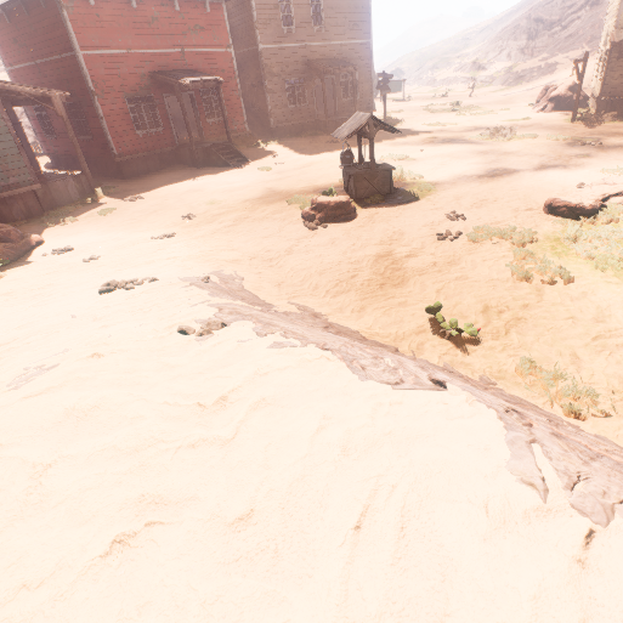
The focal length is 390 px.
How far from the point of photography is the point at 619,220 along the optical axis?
8458mm

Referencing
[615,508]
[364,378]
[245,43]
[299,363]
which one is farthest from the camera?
[245,43]

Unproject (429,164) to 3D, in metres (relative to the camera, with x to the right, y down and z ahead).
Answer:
(4.78, -5.89, 15.22)

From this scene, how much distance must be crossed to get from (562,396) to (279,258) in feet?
20.5

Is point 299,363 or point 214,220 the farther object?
point 214,220

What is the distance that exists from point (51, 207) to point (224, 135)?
33.9ft

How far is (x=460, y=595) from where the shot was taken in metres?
0.88

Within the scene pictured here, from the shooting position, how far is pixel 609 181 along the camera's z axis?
390 inches

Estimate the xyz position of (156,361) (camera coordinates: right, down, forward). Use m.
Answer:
(-0.77, 0.25, 2.02)

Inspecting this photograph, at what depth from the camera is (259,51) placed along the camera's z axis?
22.1 metres

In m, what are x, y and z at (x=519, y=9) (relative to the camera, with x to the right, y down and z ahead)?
(34.89, -50.53, 62.23)

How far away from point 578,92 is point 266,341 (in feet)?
86.1

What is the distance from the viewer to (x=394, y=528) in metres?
1.05

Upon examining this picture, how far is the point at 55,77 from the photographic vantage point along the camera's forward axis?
59.8ft

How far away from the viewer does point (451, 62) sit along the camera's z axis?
203 feet

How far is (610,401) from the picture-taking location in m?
4.16

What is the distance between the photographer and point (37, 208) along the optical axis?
14.8 metres

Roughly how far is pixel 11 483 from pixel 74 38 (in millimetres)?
20257

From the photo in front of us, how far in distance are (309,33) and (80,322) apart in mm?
25121

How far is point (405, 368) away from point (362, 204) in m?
10.1

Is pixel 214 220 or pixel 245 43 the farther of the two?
pixel 245 43

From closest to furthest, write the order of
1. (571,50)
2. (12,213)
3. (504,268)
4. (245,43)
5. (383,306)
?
(383,306) < (504,268) < (12,213) < (245,43) < (571,50)
